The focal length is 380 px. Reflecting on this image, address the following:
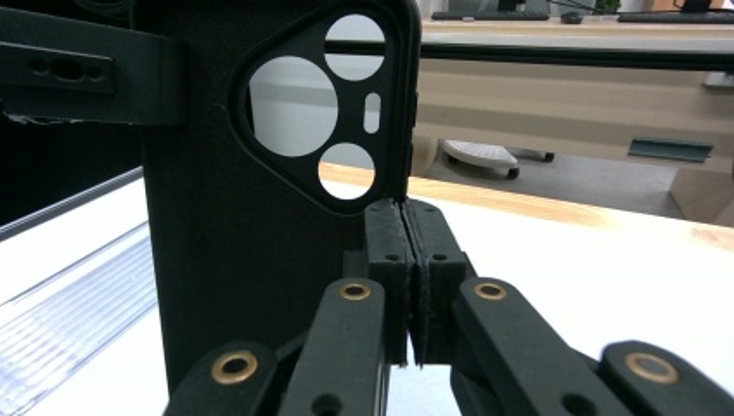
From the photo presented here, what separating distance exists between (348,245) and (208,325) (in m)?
0.07

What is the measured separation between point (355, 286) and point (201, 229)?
82mm

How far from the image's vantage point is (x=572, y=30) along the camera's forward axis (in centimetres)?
116.5

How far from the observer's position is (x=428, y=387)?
0.25m

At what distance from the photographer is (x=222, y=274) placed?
141mm

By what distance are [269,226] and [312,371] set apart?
0.280 feet

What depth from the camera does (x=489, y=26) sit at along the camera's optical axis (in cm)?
125.5

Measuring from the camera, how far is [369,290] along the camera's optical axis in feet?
0.23

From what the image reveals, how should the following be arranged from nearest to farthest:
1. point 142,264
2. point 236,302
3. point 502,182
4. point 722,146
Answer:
1. point 236,302
2. point 142,264
3. point 722,146
4. point 502,182

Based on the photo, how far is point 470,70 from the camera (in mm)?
1353

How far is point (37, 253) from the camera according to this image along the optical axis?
1.241 ft

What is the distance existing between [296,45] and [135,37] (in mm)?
42

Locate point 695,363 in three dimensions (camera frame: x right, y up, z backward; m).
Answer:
(0.226, -0.107, -0.257)

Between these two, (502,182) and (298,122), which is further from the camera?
(502,182)

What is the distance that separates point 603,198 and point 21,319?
1950 millimetres

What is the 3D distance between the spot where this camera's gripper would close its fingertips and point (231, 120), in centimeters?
5.9

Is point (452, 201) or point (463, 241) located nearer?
point (463, 241)

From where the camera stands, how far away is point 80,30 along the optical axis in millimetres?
73

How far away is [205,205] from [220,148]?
0.02m

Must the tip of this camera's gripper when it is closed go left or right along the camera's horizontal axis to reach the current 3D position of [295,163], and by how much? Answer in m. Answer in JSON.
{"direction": "left", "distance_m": 0.032}

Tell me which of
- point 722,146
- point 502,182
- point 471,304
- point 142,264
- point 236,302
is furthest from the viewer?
point 502,182

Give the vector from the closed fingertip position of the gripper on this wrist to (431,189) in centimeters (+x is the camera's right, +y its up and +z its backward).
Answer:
(8.3, 3.1, -41.5)

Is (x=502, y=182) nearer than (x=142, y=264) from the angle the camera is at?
No

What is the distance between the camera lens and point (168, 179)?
12.2 centimetres

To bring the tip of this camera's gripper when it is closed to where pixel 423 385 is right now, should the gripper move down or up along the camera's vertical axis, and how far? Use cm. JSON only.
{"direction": "down", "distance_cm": 11.0}

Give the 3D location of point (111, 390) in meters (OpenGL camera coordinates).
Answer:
(-0.169, -0.121, -0.247)

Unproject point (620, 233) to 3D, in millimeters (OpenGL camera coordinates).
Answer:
(267, -27, -393)
